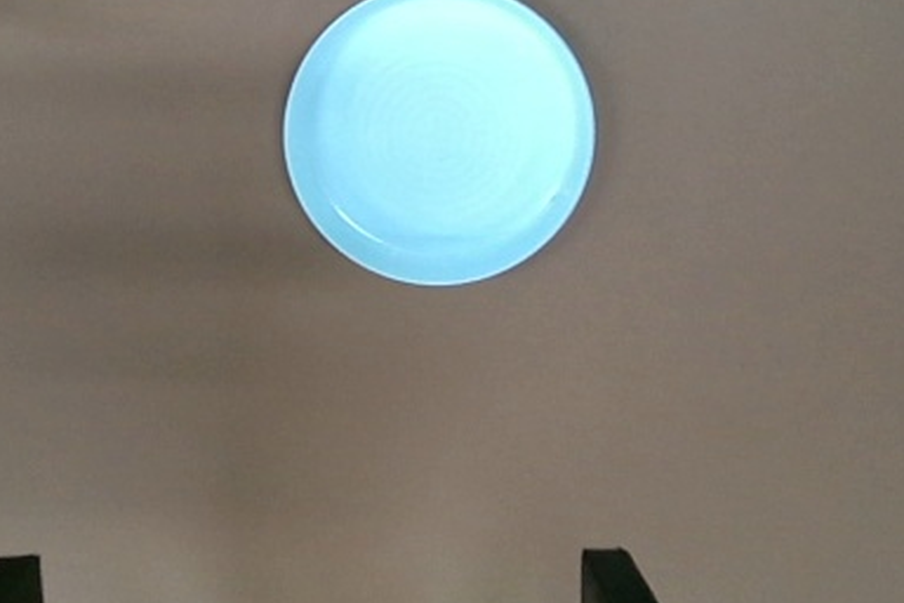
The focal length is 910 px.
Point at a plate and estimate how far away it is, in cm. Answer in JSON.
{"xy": [439, 116], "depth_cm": 55.7}
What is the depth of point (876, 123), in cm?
53.8
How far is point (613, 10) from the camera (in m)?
0.53
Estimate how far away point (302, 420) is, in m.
0.63
